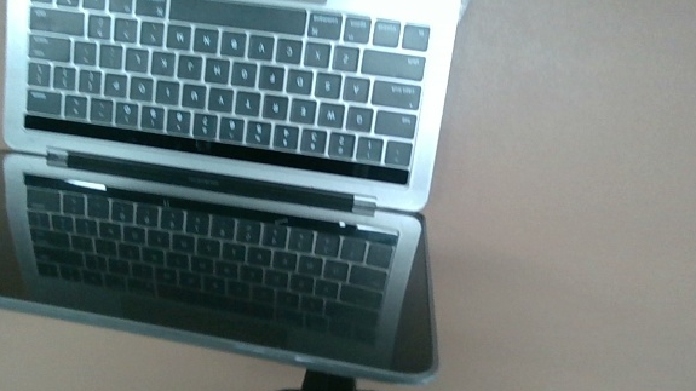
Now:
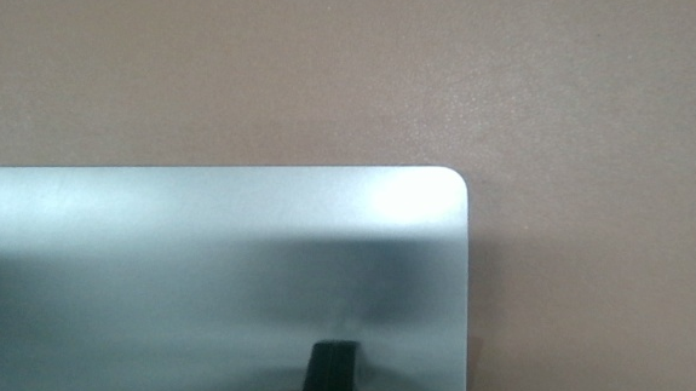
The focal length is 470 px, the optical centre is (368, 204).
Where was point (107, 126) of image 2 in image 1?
out of view
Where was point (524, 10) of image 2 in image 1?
out of view
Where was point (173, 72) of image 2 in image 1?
out of view
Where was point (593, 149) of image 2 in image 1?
out of view
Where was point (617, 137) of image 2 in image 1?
out of view
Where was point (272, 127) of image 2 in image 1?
out of view
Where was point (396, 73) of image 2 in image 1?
out of view
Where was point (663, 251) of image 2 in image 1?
out of view
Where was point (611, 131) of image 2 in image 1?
out of view
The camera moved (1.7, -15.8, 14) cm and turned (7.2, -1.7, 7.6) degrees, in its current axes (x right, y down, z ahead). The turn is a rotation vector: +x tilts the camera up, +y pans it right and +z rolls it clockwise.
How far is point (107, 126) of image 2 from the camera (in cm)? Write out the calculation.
Same point in image 1: out of view, so can't triangulate
Depth ≈ 18.6 cm
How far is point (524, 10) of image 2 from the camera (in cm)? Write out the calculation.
Same point in image 1: out of view, so can't triangulate
Depth ≈ 16.8 cm
